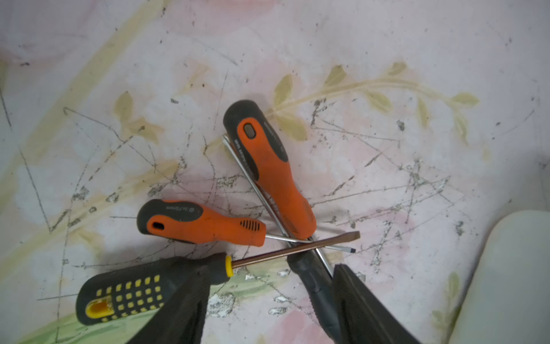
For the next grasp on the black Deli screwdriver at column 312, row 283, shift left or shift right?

right

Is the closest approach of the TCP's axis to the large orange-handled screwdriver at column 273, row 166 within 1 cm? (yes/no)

no

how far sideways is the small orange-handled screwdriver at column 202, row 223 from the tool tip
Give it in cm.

left by 4.5 cm

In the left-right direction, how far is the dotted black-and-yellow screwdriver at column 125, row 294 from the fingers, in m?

left by 0.089 m

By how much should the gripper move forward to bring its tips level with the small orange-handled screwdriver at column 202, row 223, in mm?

roughly 35 mm

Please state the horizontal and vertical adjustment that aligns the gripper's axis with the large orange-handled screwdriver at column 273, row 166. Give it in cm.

right by 0.1 cm / up by 3.2 cm

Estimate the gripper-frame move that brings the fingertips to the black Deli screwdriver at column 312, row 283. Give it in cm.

right by 3.1 cm / down by 4.9 cm / forward by 2.9 cm

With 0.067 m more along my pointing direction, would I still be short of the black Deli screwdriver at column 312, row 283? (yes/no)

no

